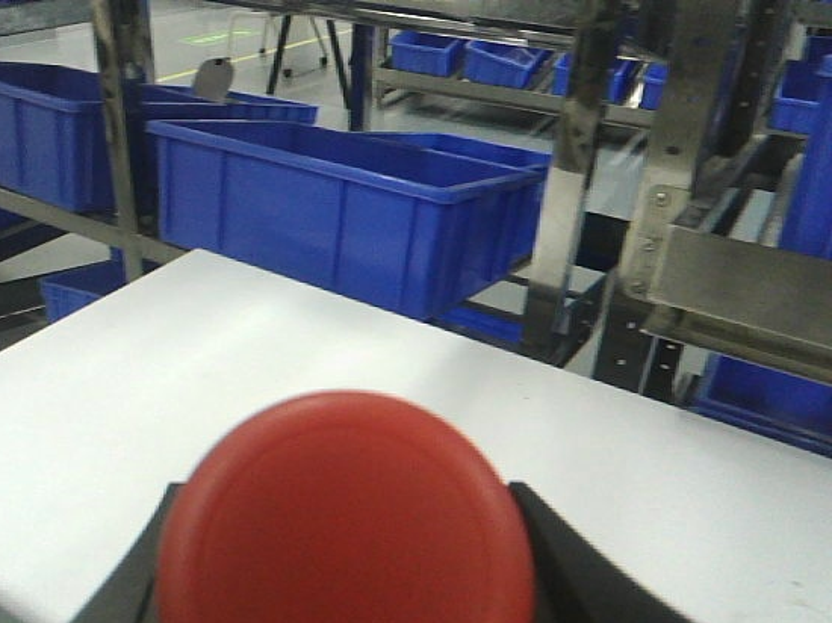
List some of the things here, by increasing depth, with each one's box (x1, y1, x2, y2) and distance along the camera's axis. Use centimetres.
- blue plastic bin: [779, 56, 832, 259], 59.4 cm
- blue plastic bin: [148, 122, 542, 319], 88.1 cm
- blue plastic bin: [368, 132, 552, 268], 111.9 cm
- blue plastic bin: [160, 86, 319, 124], 151.6 cm

